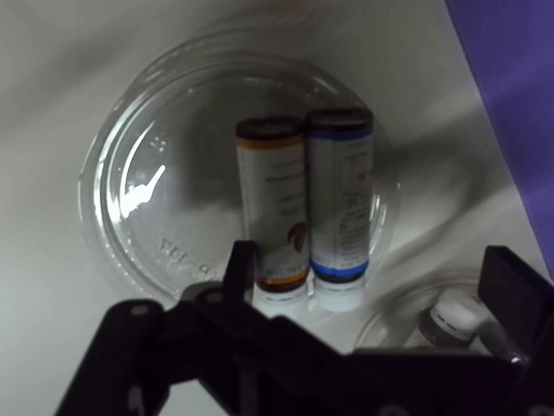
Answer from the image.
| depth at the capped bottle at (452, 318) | 18.7 centimeters |
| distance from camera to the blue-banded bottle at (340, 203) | 14.8 centimeters |
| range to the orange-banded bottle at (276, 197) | 14.6 centimeters |
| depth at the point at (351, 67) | 15.8 centimeters |
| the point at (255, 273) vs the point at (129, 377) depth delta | 7.5 centimeters |
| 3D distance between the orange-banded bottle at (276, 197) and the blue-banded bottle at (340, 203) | 2.2 centimeters |
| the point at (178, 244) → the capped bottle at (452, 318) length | 12.5 centimeters |
